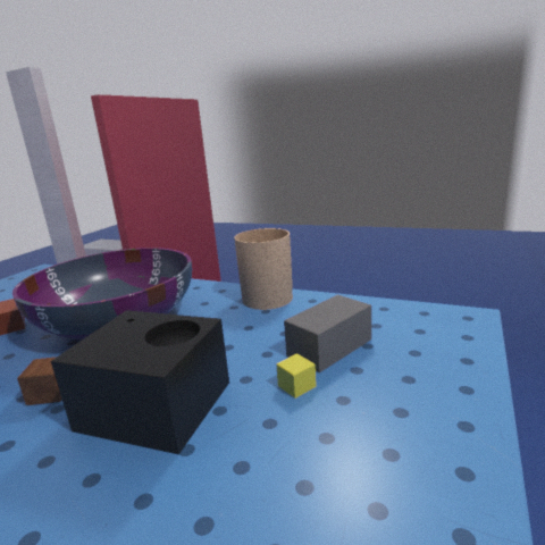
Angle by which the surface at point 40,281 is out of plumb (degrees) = 7
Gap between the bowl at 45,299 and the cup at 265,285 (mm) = 65
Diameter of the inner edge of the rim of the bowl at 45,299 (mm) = 220
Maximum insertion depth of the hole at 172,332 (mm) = 12
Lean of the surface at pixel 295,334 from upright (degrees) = 0
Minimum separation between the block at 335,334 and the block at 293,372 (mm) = 18
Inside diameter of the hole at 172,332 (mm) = 51
